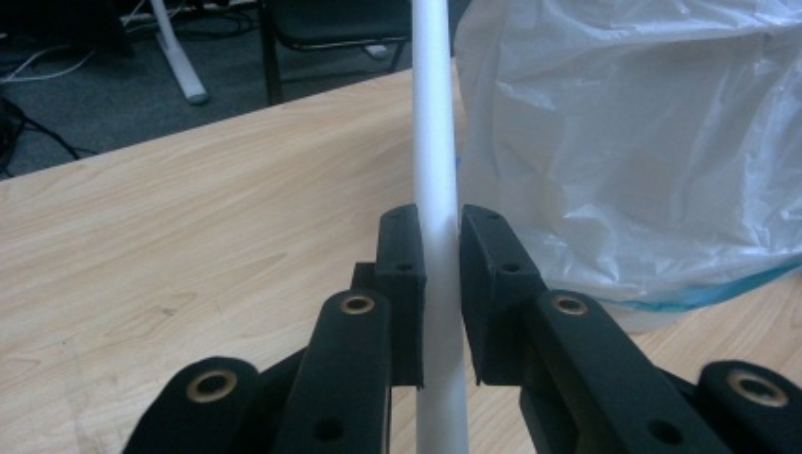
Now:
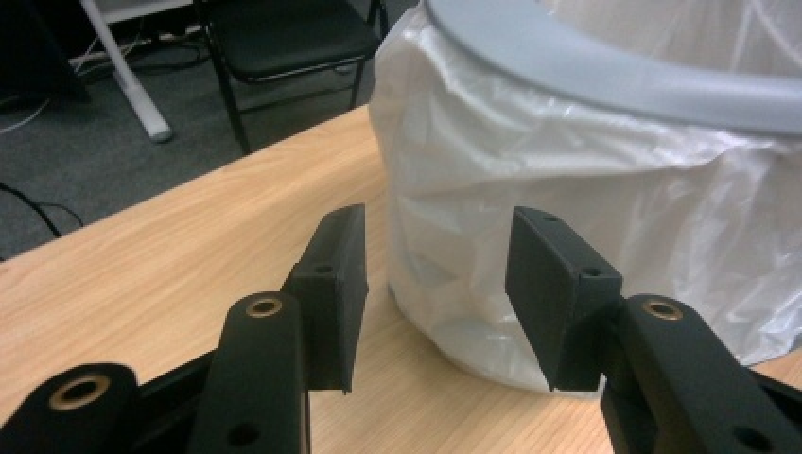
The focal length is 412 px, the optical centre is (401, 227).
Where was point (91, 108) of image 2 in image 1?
[133, 65]
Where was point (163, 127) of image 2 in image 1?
[200, 90]
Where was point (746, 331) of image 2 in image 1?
[796, 229]
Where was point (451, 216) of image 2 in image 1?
[546, 95]
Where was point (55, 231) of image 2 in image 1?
hidden
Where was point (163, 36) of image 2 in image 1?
[207, 5]
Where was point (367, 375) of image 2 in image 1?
hidden
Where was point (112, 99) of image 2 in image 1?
[153, 58]
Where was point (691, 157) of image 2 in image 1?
[789, 18]
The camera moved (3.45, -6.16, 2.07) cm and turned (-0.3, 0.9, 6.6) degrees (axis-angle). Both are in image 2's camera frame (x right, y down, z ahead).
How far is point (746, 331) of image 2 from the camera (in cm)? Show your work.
In image 1: (796, 229)
Lens distortion: small
With the camera's turn undone = (796, 229) rotated by (0.3, -0.9, -6.6) degrees = (781, 182)
Shift in y = 182 − 331 = -149 px
Pixels from centre = 182 − 227 = -45 px
Depth = (focal length × move down − pixels from centre × move ahead) ÷ shift = (412 × (-6.16) − (-45) × 2.07) ÷ (-149) = (-2537.92 − (-93.15)) ÷ (-149) = -2444.77 ÷ (-149) = 16.4 cm
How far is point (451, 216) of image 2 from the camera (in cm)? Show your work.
In image 1: (546, 95)
Lens distortion: small
With the camera's turn undone = (546, 95) rotated by (0.3, -0.9, -6.6) degrees = (523, 78)
Shift in y = 78 − 216 = -138 px
Pixels from centre = 78 − 227 = -149 px
Depth = (focal length × move down − pixels from centre × move ahead) ÷ shift = (412 × (-6.16) − (-149) × 2.07) ÷ (-138) = (-2537.92 − (-308.43)) ÷ (-138) = -2229.49 ÷ (-138) = 16.2 cm
